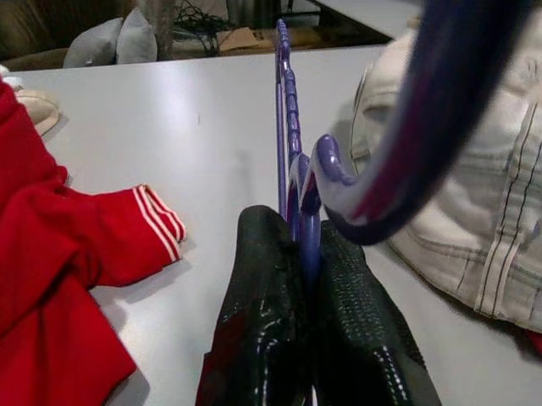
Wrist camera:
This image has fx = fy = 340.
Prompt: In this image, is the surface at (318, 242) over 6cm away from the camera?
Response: yes

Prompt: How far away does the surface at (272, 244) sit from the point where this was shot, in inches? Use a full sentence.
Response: From the viewpoint of this photo, the surface at (272, 244) is 2.9in away.

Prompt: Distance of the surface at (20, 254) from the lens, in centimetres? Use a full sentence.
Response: The camera is separated from the surface at (20, 254) by 17.3cm.

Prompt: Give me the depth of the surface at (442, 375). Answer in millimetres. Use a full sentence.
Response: The surface at (442, 375) appears at a camera distance of 183mm.

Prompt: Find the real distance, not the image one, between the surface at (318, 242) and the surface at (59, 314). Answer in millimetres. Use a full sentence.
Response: From the surface at (318, 242) to the surface at (59, 314) it is 168mm.

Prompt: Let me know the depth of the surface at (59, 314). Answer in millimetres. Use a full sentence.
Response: From the lens, the surface at (59, 314) is about 177mm away.

